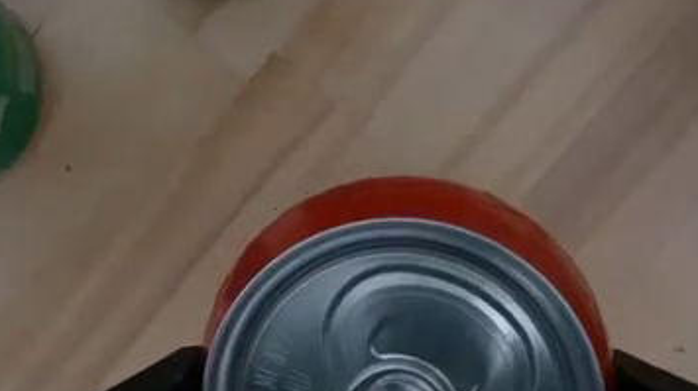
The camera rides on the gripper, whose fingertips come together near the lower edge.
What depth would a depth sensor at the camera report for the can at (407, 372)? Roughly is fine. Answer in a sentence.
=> Its depth is about 87 mm.
